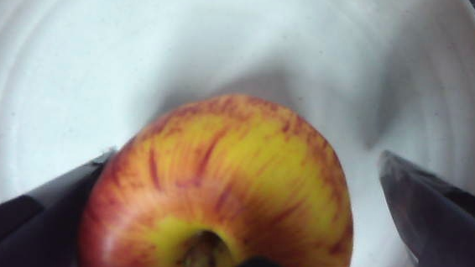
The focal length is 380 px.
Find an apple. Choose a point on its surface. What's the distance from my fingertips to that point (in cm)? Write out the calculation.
Where the fingertips would meet: at (251, 161), depth ≈ 13.4 cm
Apple: at (231, 180), depth ≈ 7.4 cm
Forward = object depth - fingertip depth = 7.4 - 13.4 = -6.0 cm
Right of the fingertips ≈ -0.4 cm
Down from the fingertips ≈ -0.8 cm
Distance = sqrt(forward^2 + right^2 + down^2) = sqrt((-6.0)^2 + (-0.4)^2 + (-0.8)^2) = 6.1 cm
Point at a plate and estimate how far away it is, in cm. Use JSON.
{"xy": [132, 3], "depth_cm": 13.7}
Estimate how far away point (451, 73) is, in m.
0.123
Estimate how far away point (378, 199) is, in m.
0.140
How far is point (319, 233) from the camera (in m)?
0.077
